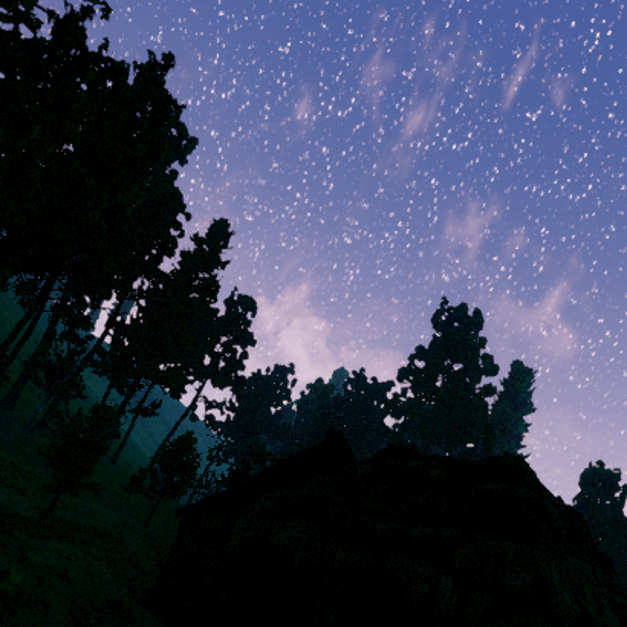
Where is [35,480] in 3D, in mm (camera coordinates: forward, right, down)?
(30604, -19226, 11545)

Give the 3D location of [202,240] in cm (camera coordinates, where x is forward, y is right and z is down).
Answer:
(6183, -1432, -866)

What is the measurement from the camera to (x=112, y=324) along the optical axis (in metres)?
50.0

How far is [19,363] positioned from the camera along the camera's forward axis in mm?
68845

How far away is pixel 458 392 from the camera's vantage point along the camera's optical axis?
258ft

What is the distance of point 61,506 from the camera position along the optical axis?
2908cm

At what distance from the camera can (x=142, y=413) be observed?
51300 mm

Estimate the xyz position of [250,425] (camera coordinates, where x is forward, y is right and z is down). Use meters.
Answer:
(74.42, -10.37, 17.96)

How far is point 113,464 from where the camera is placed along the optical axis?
54413 millimetres

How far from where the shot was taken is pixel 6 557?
381 inches

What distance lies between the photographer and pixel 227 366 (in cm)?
6720

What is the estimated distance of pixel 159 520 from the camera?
1741 inches
